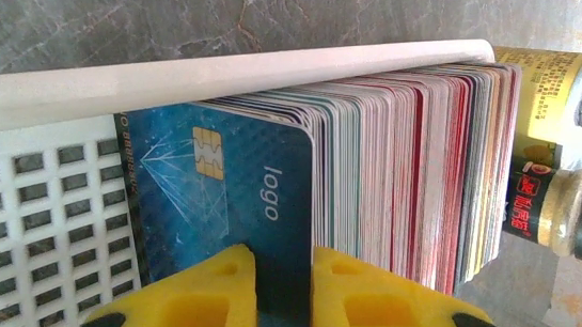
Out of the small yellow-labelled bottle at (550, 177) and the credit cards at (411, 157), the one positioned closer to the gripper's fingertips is the credit cards.
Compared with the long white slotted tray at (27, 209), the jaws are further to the right in the image.
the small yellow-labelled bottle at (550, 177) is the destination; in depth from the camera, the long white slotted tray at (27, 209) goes farther
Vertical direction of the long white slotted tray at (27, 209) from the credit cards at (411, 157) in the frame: down
